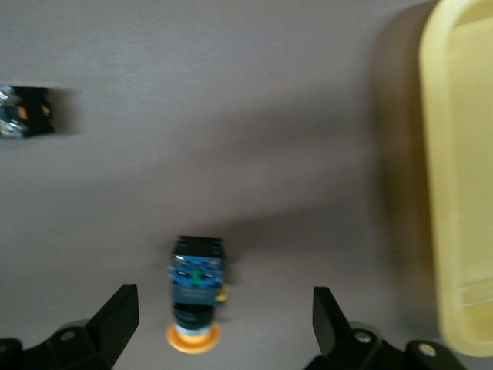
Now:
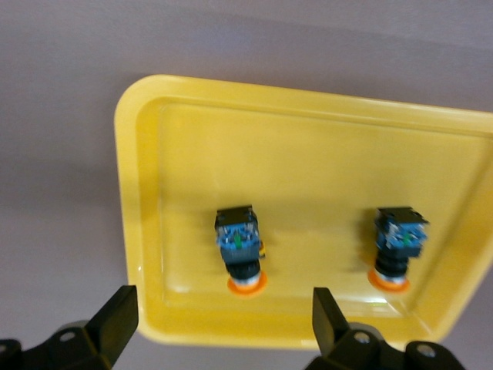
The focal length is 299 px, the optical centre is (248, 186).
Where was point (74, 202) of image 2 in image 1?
[337, 200]
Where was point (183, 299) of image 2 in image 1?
[474, 291]
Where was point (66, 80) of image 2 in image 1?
[322, 50]
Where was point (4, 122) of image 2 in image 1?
[259, 127]
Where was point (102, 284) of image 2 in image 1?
[373, 300]
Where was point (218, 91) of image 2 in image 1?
out of view
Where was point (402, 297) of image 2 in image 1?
out of view
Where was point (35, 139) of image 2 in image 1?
[292, 134]
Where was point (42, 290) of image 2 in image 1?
[305, 330]
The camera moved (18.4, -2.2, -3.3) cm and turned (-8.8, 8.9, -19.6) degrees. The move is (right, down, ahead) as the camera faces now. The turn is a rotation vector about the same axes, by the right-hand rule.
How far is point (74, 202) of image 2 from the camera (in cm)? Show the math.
In image 1: (337, 200)
Lens distortion: small
Without the rotation = (337, 200) rotated by (8.8, -8.9, 19.6) degrees = (287, 175)
Disparity in x = 287 − 74 = 213 px
Pixels from centre = 287 − 248 = 39 px
Depth = (focal length × move right − pixels from centre × move ahead) / disparity = (299 × 18.4 − 39 × (-3.3)) / 213 = (5501.6 − (-128.7)) / 213 = 5630.3 / 213 = 26.4 cm
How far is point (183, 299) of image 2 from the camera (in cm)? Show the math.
In image 1: (474, 291)
Lens distortion: small
Without the rotation = (474, 291) rotated by (8.8, -8.9, 19.6) degrees = (366, 288)
Disparity in x = 366 − 183 = 183 px
Pixels from centre = 366 − 248 = 118 px
Depth = (focal length × move right − pixels from centre × move ahead) / disparity = (299 × 18.4 − 118 × (-3.3)) / 183 = (5501.6 − (-389.4)) / 183 = 5891 / 183 = 32.2 cm
